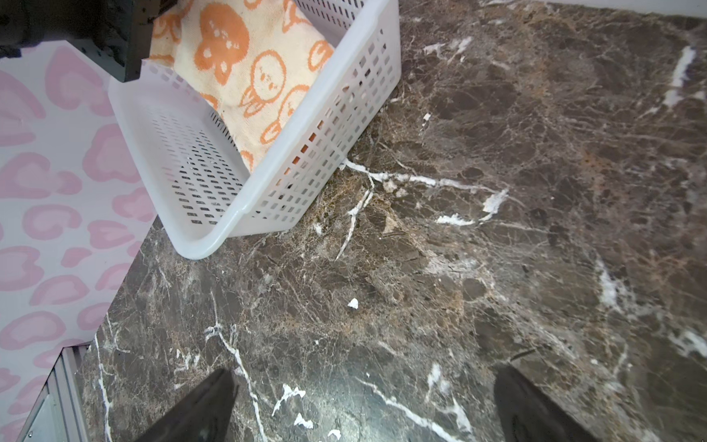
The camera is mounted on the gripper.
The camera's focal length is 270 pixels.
Prompt: Which is at a greater distance from the camera, the point at <292, 380> or the point at <564, 261>? Tell me briefly.
Response: Probably the point at <292, 380>.

Prompt: How much farther away does the point at <330, 175> sit than the point at <178, 229>? [centimetres] Round it. Answer in a sentence.
Response: It's 6 centimeters deeper.

Prompt: Tell me the distance from the viewpoint to the point at <525, 88>. [centimetres] Round it. Tell me briefly.
Response: Looks like 21 centimeters.

Prompt: Tell me the distance between the camera and the point at <681, 108>. [centimetres] Round it. Answer in a sentence.
Response: It's roughly 16 centimeters from the lens.

